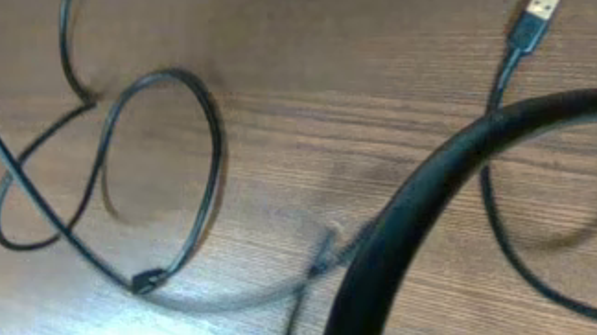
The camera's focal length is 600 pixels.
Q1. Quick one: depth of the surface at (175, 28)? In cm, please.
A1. roughly 47.3 centimeters

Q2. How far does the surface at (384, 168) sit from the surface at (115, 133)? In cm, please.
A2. roughly 25.4 centimeters

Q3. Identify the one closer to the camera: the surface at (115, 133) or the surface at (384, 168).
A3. the surface at (384, 168)

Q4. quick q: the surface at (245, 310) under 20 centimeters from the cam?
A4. no

